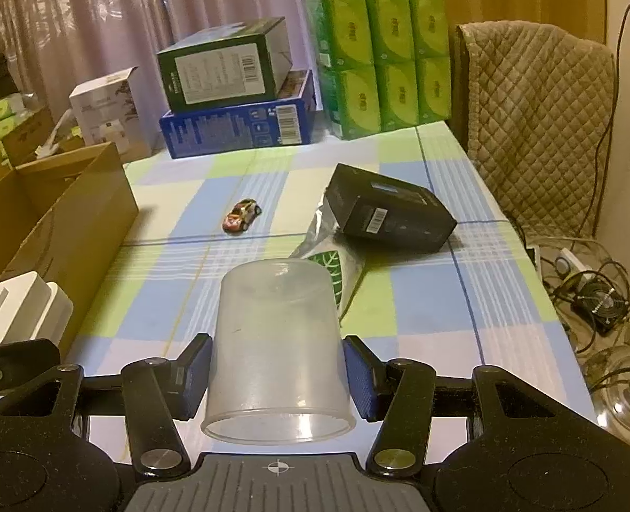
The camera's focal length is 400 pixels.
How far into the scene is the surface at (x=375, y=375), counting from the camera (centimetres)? Roughly 10.0 cm from the viewpoint.
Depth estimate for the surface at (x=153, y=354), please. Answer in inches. 14.4 in, roughly.
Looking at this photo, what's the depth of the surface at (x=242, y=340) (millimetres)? Roughly 124 mm.
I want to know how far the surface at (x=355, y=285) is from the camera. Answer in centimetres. About 40.8 cm from the camera.
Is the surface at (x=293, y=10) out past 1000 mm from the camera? Yes.
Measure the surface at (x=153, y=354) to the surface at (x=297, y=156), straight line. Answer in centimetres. Best guess: 43.5 cm.
